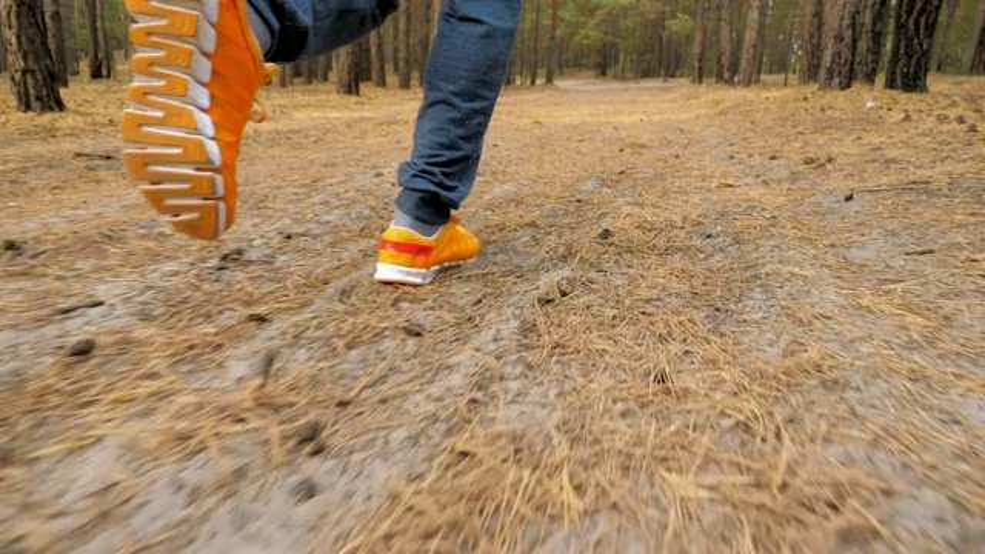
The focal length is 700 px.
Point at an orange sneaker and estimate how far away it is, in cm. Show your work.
Pixel: (424, 254)
Opposite edges: (376, 265), (477, 240)
Apparent size = sqrt((477 - 376)^2 + (265 - 240)^2) = 104 px
Physical size: about 21.0 cm
Distance from the camera = focal length * physical size / apparent size = 700 * 21.0 / 104 = 141.3 cm
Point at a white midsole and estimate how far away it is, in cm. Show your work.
Pixel: (411, 273)
Opposite edges: (373, 277), (474, 260)
Apparent size = sqrt((474 - 373)^2 + (277 - 260)^2) = 102 px
Physical size: about 20.5 cm
Distance from the camera = focal length * physical size / apparent size = 700 * 20.5 / 102 = 140.7 cm
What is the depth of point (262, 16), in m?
1.15
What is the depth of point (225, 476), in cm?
83.1
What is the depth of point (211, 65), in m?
1.12
